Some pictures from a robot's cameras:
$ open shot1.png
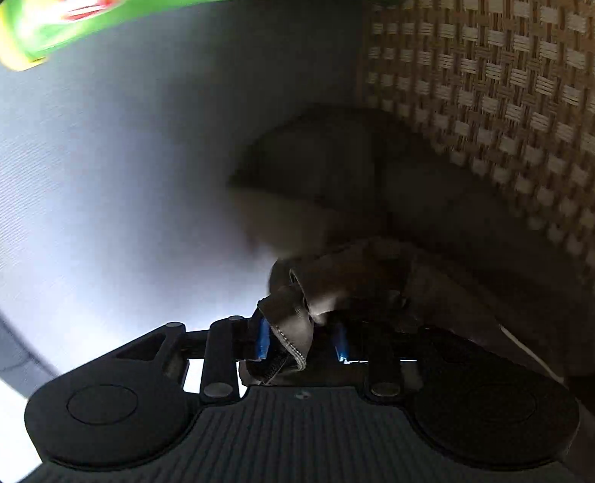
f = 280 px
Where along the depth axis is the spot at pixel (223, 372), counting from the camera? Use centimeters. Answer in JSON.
{"estimate_cm": 6.4}
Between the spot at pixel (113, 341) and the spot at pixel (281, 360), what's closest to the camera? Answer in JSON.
{"estimate": "spot at pixel (281, 360)"}
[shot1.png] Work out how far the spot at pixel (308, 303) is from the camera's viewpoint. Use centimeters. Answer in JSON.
{"estimate_cm": 10.5}
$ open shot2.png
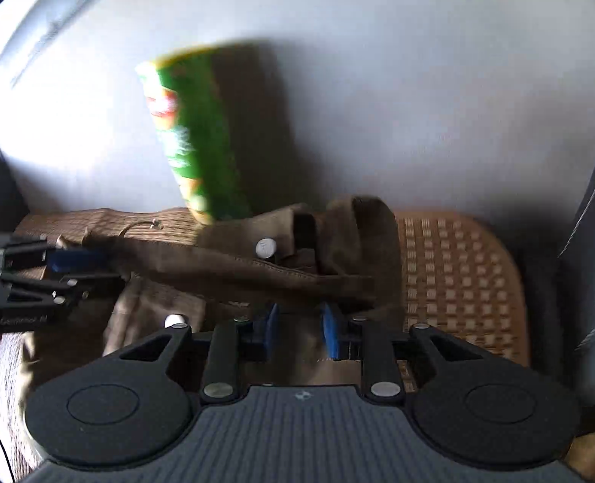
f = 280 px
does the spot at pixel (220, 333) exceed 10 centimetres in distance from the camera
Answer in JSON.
{"estimate": false}
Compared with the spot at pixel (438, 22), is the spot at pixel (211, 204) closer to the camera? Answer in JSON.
{"estimate": false}
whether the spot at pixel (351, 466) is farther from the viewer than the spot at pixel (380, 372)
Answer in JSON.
{"estimate": false}
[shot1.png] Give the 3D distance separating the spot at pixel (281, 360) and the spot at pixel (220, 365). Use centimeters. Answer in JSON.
{"estimate_cm": 4.5}
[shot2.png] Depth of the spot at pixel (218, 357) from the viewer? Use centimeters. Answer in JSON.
{"estimate_cm": 6.9}
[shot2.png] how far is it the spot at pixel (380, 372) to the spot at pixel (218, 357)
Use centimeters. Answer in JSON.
{"estimate_cm": 4.2}
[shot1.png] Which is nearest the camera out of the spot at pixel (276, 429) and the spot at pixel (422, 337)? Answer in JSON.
{"estimate": "spot at pixel (276, 429)"}
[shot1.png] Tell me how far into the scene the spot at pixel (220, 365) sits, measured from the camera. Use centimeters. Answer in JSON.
{"estimate_cm": 6.6}
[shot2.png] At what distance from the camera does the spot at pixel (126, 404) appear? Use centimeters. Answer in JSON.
{"estimate_cm": 4.4}
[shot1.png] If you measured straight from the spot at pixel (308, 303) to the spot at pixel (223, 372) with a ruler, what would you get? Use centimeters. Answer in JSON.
{"estimate_cm": 4.8}
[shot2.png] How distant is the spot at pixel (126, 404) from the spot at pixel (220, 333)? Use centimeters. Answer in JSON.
{"estimate_cm": 4.1}
